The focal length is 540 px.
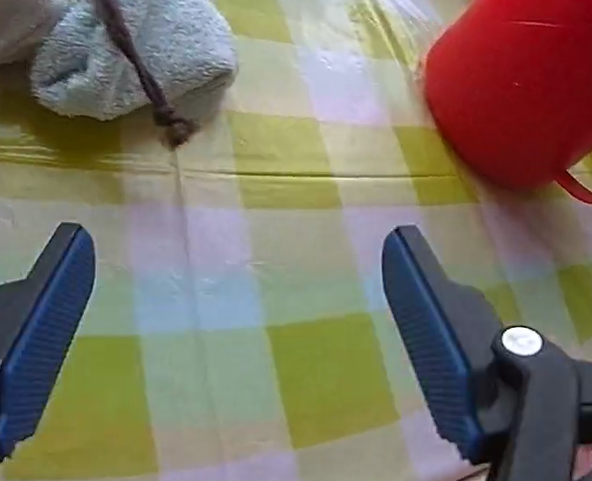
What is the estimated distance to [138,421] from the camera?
0.19 m

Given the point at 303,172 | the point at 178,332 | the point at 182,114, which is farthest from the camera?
the point at 303,172

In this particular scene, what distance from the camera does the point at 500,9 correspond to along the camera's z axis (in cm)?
29.5

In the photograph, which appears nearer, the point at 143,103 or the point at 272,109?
the point at 143,103

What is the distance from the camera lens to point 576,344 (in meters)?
0.33

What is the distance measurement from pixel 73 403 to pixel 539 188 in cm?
34.3

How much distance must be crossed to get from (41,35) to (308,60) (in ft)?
0.56

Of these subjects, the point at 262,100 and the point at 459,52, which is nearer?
the point at 262,100

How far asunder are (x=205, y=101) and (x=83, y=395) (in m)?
0.14

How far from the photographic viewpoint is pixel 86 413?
18.1cm

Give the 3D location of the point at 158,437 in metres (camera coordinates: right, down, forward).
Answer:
(-0.048, 0.076, 0.190)

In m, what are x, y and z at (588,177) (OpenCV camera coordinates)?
(0.259, -0.040, 0.429)

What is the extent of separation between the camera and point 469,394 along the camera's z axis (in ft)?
0.26

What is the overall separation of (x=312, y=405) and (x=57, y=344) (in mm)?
151

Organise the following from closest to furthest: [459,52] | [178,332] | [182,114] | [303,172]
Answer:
1. [178,332]
2. [182,114]
3. [303,172]
4. [459,52]

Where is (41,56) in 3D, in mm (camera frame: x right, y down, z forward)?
(-103, -71, 193)

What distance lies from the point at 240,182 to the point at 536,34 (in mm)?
190

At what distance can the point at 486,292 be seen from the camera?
30.6cm

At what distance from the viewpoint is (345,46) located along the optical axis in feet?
1.11

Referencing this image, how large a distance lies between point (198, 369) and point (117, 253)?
57mm

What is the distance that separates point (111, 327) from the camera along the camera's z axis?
0.20 m

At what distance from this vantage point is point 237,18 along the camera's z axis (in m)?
0.30

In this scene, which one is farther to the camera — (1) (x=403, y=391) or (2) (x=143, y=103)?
(1) (x=403, y=391)
